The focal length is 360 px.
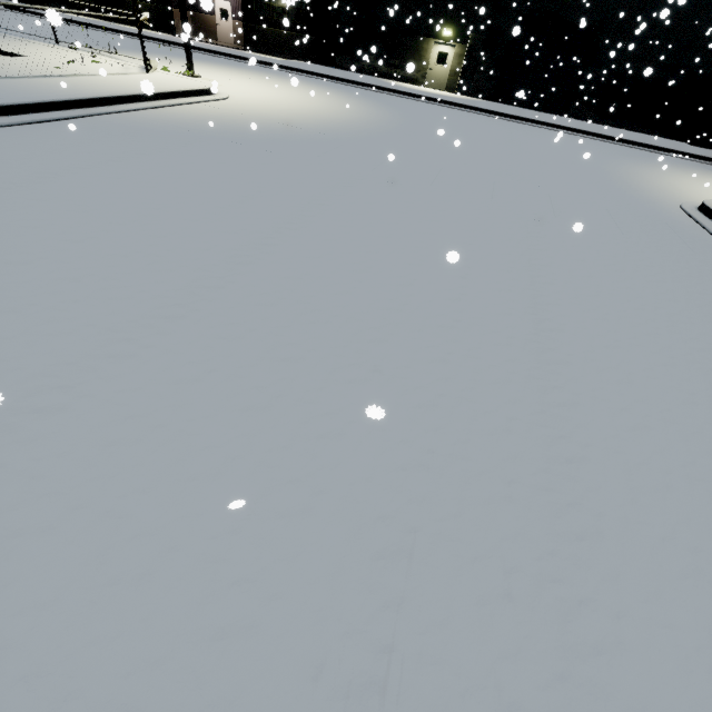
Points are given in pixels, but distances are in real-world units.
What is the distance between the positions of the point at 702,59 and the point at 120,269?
32.3 meters

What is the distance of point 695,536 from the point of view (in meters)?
2.55

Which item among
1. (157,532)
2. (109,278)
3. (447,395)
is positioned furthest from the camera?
(109,278)

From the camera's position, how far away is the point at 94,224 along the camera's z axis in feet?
15.1

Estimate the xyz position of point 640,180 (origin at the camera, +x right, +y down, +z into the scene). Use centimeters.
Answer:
(974, -600, 1220)

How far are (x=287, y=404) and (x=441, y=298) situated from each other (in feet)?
8.25

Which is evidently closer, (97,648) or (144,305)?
(97,648)

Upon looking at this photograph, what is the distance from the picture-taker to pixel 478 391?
3.34 metres

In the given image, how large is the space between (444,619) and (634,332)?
4.41 metres

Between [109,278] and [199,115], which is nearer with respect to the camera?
[109,278]

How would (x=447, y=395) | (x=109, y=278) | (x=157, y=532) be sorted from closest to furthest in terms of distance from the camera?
(x=157, y=532) → (x=447, y=395) → (x=109, y=278)

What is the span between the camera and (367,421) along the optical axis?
2895 mm

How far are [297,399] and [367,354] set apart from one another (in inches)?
35.3

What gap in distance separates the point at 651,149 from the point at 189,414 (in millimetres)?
25436

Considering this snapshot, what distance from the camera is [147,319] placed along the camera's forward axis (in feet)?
11.2

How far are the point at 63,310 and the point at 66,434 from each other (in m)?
1.52

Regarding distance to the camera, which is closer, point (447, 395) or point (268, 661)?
point (268, 661)

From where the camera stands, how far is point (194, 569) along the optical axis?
77.2 inches

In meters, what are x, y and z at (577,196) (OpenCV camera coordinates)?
(5.83, -4.19, 9.35)

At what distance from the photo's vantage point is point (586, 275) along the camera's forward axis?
566 cm

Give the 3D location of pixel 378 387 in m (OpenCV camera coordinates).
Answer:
(0.20, 0.28, 3.18)

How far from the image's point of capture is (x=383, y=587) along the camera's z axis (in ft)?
6.64

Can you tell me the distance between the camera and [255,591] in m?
1.92
